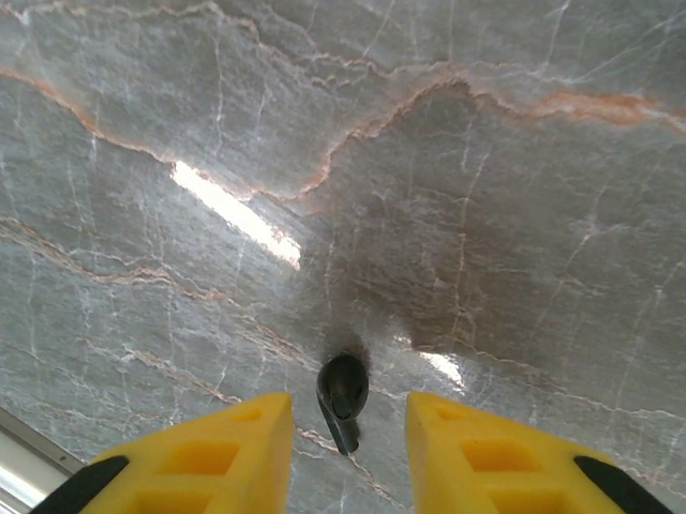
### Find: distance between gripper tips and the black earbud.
About 0.5 in

